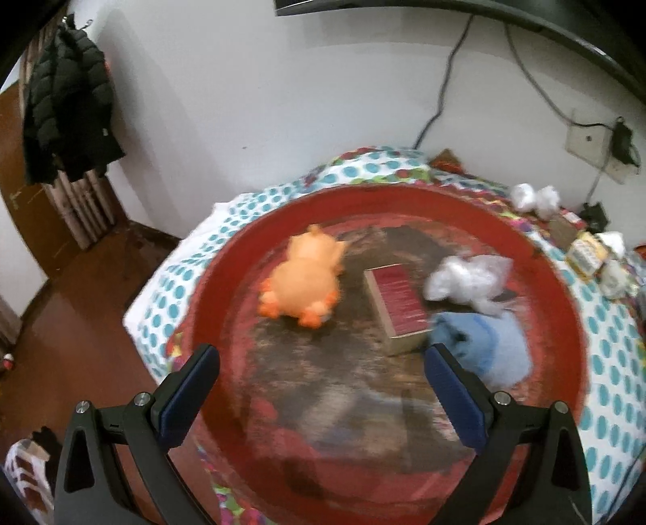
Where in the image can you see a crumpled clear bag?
[468, 279]

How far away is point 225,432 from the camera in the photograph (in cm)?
12.3

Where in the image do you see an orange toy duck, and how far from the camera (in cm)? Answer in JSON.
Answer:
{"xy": [305, 283], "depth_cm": 17.2}

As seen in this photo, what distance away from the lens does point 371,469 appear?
0.114 m

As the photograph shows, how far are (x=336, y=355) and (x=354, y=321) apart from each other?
0.033 meters

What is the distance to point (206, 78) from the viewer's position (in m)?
0.470

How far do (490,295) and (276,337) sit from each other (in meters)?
0.174

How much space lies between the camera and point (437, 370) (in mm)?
91

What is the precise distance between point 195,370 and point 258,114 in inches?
24.27

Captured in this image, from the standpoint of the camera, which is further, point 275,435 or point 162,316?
point 162,316

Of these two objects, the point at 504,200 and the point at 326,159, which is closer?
the point at 504,200

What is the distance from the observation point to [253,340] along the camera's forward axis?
18.8cm

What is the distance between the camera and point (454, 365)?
8.3 centimetres

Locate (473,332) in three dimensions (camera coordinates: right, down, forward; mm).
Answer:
(88, 34, 123)

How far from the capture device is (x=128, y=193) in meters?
1.285

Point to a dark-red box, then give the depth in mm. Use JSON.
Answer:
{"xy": [400, 301], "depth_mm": 166}

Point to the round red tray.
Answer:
[565, 307]

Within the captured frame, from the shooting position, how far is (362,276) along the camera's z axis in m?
0.226

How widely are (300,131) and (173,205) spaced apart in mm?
874

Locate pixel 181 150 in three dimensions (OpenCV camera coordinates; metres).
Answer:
(-0.523, -0.458, 0.733)

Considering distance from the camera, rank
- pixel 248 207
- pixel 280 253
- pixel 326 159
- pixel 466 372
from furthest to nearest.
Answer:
pixel 248 207 > pixel 326 159 > pixel 280 253 > pixel 466 372
